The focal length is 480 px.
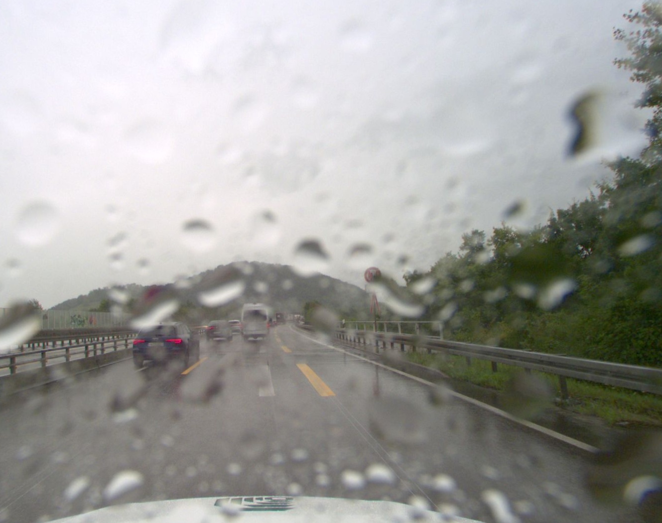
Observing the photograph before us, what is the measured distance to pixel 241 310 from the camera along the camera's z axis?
3151 cm

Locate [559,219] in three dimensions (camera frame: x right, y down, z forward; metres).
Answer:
(13.00, -2.25, 31.91)

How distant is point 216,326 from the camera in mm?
34542

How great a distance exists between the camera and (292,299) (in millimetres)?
22041

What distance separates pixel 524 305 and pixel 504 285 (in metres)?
1.70

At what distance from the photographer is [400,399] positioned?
69.9 ft

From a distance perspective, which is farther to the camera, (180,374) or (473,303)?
(473,303)

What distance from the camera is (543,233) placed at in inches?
1201

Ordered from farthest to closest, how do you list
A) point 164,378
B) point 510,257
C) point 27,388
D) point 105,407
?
point 510,257 > point 164,378 > point 27,388 > point 105,407

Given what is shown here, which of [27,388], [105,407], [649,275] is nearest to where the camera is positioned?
[105,407]

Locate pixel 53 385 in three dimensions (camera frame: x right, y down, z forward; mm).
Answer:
(-6971, 3026, 10833)

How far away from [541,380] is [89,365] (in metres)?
12.1

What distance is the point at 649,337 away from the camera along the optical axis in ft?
37.9

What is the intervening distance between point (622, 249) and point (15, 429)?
50.0 feet

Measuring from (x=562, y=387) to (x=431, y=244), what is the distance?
1332 cm

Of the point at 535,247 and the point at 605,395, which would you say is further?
the point at 535,247

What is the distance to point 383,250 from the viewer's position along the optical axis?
22.1 meters

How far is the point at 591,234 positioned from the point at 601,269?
265 centimetres

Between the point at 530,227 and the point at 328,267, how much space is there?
14.7 meters

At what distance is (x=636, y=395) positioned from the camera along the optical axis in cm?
848

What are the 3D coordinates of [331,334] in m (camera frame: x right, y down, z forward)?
(-0.19, 3.29, 21.97)

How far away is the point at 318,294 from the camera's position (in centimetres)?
2216

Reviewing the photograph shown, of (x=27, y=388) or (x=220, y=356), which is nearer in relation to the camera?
(x=27, y=388)
